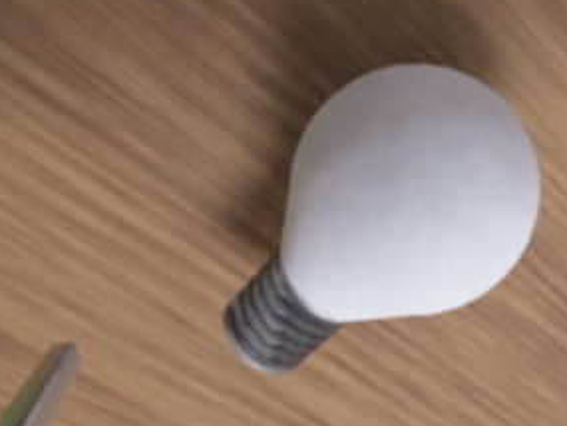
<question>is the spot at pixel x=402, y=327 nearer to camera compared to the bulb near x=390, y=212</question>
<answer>Nope</answer>
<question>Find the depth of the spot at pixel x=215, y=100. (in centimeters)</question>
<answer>16.4</answer>
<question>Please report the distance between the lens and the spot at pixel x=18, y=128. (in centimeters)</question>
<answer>17.5</answer>
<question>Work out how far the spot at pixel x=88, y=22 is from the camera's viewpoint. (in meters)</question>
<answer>0.158</answer>
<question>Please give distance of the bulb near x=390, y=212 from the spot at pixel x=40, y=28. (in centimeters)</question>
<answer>10.0</answer>
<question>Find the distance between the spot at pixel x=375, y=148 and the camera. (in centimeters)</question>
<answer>11.6</answer>
